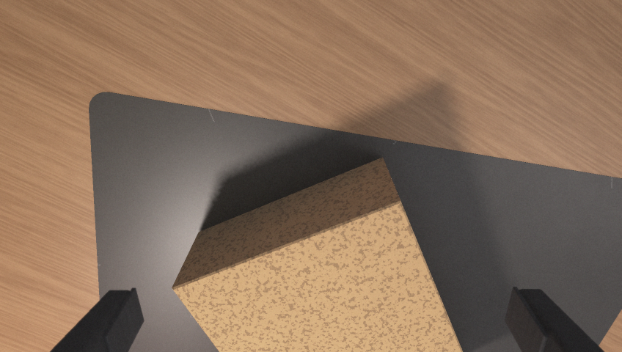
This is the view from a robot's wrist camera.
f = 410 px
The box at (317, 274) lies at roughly 189 mm from the camera.
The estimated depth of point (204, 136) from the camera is 216 mm.
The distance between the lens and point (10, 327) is 273 mm.
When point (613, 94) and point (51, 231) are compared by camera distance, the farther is point (51, 231).
